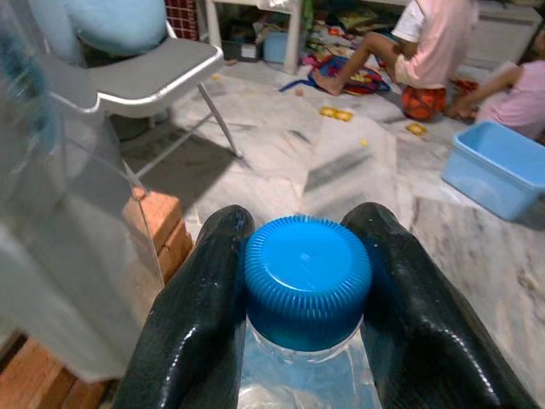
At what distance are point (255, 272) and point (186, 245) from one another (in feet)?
2.965

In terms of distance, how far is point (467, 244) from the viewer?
3.426 feet

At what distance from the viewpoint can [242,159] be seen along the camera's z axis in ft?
4.182

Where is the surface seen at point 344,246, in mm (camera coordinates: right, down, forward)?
(16, 10, 76)

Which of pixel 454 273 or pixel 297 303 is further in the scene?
pixel 454 273

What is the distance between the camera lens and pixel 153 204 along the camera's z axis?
2.776 feet

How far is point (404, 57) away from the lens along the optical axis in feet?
4.554

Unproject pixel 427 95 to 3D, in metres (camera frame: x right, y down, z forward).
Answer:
(0.668, -0.443, 1.444)

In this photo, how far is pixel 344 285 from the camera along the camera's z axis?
0.068 meters

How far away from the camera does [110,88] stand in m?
0.833

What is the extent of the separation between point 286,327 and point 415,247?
3.1 cm

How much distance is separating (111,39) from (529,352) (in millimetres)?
1311

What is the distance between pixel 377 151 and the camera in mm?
1353

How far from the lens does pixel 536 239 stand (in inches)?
42.21

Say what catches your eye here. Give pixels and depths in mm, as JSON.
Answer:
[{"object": "bottle", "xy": [308, 282], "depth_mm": 68}]

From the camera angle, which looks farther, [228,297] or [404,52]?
[404,52]

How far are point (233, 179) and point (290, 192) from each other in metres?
0.205

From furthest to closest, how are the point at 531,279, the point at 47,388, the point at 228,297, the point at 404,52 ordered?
the point at 404,52 > the point at 531,279 > the point at 47,388 > the point at 228,297
